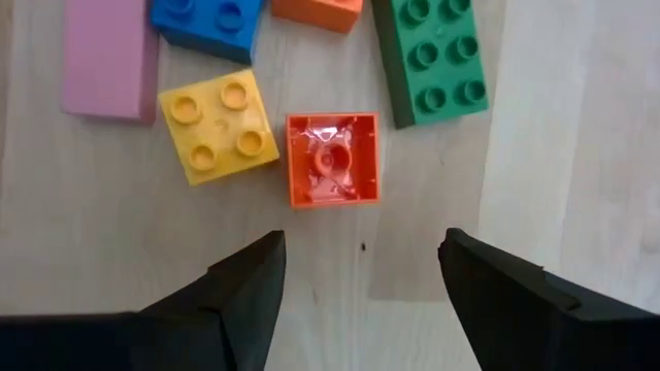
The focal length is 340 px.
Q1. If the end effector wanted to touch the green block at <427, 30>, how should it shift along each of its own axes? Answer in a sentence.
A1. The fingertips will meet the green block at <427, 30> after a gripper-frame move of 3 cm to the right, 7 cm up and 4 cm forward.

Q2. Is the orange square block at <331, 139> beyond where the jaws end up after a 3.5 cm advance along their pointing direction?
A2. no

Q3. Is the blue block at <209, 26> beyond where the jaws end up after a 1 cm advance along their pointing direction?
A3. yes

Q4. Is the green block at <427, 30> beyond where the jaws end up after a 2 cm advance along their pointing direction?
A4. yes

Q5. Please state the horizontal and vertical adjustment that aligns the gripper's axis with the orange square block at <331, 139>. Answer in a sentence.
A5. The alignment correction needed for the orange square block at <331, 139> in the gripper's frame is 1 cm to the left and 3 cm up.

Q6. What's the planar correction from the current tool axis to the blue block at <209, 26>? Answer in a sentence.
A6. Aligning the claw with the blue block at <209, 26> in the tool frame takes 5 cm to the left and 7 cm up.

